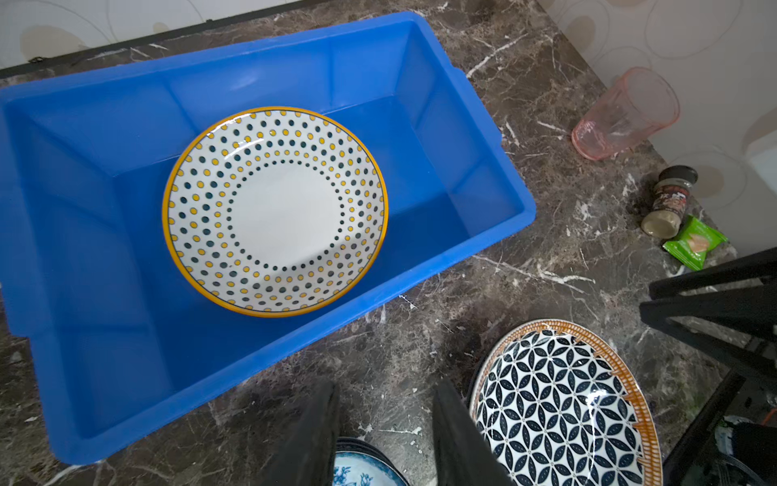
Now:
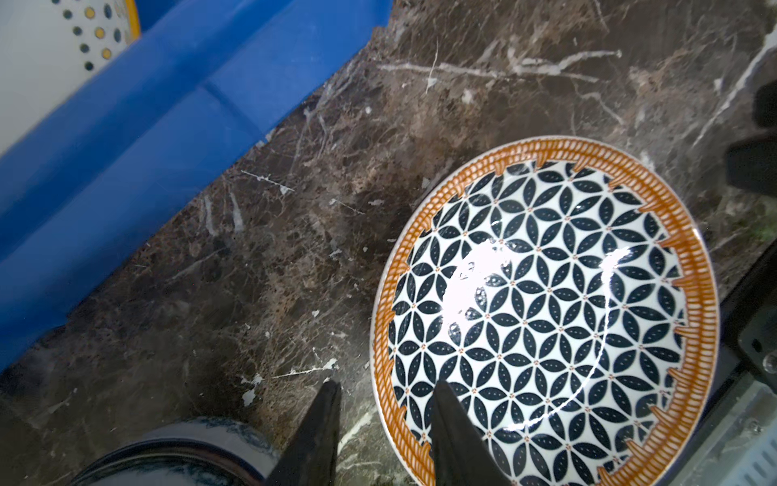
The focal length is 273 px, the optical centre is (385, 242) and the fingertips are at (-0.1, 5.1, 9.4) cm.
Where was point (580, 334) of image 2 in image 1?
[579, 450]
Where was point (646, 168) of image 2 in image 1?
[612, 350]
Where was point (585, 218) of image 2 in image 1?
[580, 370]
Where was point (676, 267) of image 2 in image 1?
[633, 415]
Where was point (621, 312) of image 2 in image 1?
[603, 441]
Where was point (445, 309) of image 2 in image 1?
[499, 407]
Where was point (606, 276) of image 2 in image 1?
[593, 412]
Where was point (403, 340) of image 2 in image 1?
[477, 420]
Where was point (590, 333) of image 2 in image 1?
[585, 451]
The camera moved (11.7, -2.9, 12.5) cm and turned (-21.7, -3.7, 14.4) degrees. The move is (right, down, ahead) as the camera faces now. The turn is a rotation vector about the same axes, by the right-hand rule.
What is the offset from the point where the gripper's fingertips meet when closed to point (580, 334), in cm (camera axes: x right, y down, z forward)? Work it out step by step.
Match in image 1: (579, 450)
Lens distortion: small, but non-square pixels can throw off triangulation
Depth: about 18.3 cm
Right of the camera: about 13.1 cm
Down from the camera: about 5.8 cm
From the fingertips = (right, down, depth) - fingertips = (13.1, 5.8, 18.3) - (-0.1, 5.1, 9.4) = (13.2, 0.7, 8.9) cm
Between the fingers? no
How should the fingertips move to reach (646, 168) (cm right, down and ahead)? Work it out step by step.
Match in image 1: (612, 350)
Lens distortion: small, but non-square pixels can throw off triangulation
Depth: about 14.9 cm
Right of the camera: about 14.3 cm
Down from the camera: about -3.8 cm
From the fingertips = (right, down, depth) - fingertips = (14.3, -3.8, 14.9) - (-0.1, 5.1, 9.4) = (14.4, -8.9, 5.5) cm
Between the fingers? no
